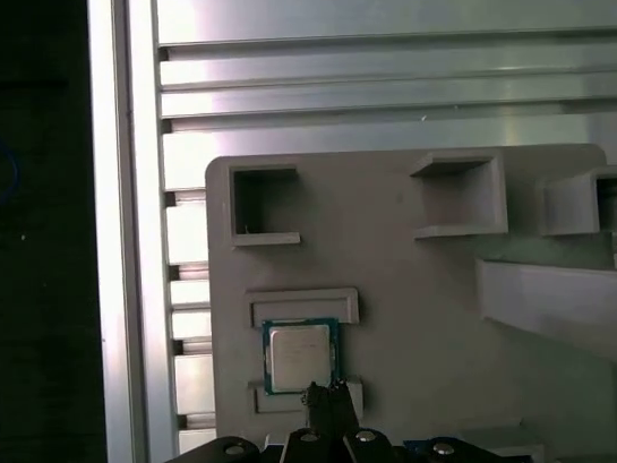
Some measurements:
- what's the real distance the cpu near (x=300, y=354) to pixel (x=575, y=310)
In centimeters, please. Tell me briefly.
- Roughly 12.1 centimetres.
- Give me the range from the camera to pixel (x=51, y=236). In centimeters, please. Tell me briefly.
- About 107.0 centimetres.
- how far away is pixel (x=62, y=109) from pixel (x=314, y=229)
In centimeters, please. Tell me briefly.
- 107.9 centimetres
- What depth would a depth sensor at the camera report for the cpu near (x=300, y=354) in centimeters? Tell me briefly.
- Around 22.0 centimetres.
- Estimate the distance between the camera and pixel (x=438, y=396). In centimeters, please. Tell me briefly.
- Around 23.6 centimetres.
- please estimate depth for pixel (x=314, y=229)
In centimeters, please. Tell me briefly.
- Close to 23.6 centimetres.
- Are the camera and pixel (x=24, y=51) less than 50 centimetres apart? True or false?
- false
